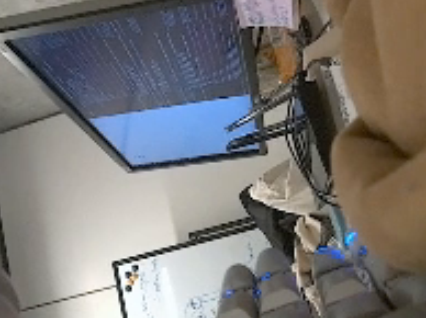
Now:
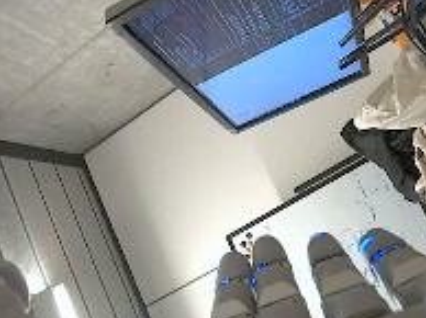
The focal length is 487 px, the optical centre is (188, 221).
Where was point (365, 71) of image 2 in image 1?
[263, 150]
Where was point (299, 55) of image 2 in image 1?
[195, 121]
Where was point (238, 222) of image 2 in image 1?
[128, 251]
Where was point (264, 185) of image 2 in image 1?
[165, 222]
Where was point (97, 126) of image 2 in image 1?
[9, 112]
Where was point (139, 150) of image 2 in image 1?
[48, 150]
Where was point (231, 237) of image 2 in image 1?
[118, 265]
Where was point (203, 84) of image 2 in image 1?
[96, 119]
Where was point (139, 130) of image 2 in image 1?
[53, 129]
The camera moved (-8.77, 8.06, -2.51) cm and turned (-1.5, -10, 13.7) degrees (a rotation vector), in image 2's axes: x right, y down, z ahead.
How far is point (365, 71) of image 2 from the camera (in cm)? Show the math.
Match in image 1: (263, 150)
Lens distortion: small, but non-square pixels can throw off triangulation
Depth ≈ 118.8 cm
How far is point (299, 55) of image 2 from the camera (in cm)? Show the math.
Match in image 1: (195, 121)
Lens distortion: small, but non-square pixels can throw off triangulation
Depth ≈ 103.6 cm
